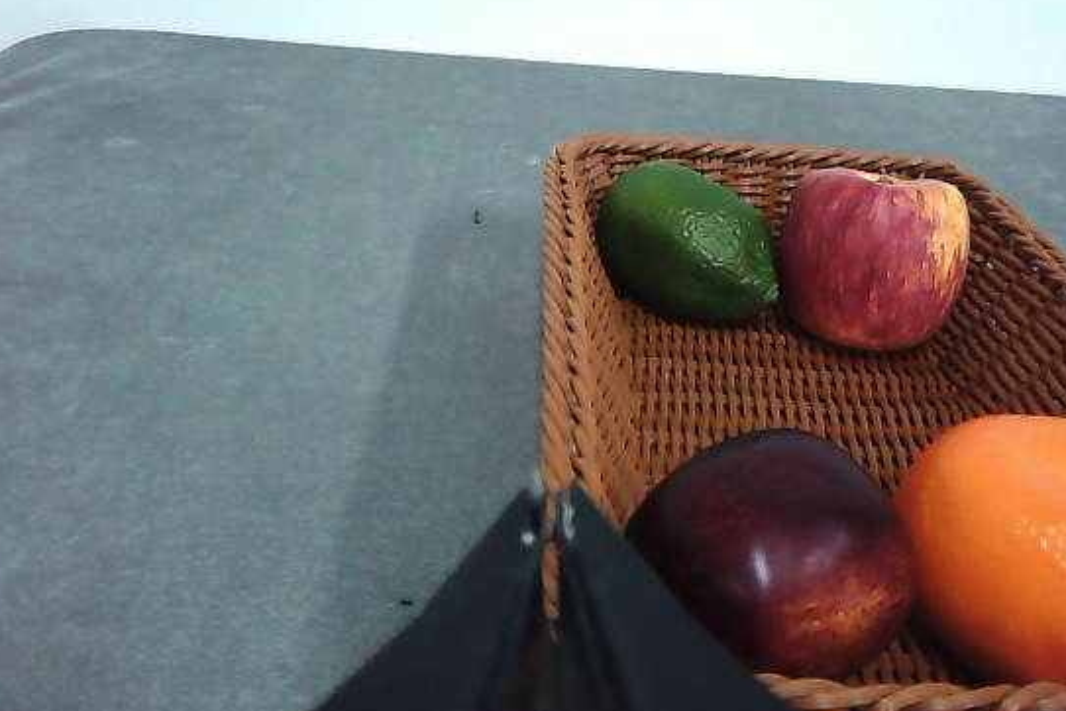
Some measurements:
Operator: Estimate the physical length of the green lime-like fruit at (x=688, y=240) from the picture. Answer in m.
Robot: 0.08 metres
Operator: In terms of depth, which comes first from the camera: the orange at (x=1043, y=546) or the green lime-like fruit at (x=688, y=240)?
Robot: the orange
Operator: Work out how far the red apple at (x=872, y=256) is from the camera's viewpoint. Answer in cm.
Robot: 33 centimetres
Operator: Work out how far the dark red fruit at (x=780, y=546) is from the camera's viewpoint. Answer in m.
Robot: 0.20 metres
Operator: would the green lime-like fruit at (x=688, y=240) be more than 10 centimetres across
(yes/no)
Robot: no
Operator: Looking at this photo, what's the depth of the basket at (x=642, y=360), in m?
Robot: 0.35 metres
